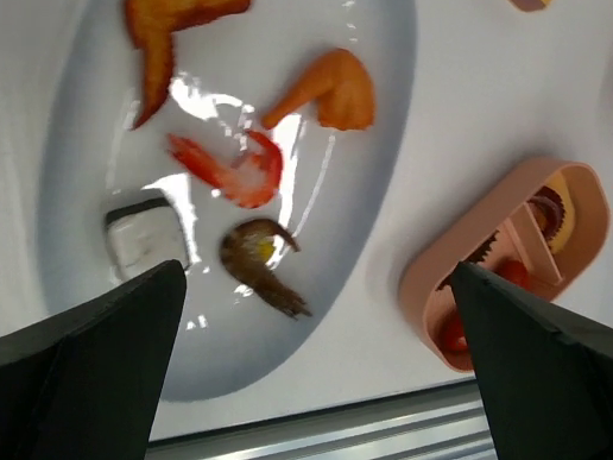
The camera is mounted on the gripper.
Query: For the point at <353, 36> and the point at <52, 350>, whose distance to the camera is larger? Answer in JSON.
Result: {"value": "point at <353, 36>"}
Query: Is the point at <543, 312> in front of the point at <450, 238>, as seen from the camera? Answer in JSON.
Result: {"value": true}
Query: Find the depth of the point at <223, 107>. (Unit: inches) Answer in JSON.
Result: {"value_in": 10.8}
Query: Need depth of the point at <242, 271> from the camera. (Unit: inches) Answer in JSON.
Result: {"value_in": 11.8}
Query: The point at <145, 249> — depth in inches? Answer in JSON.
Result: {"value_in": 10.2}
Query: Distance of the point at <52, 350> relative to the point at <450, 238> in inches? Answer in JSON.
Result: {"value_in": 12.3}
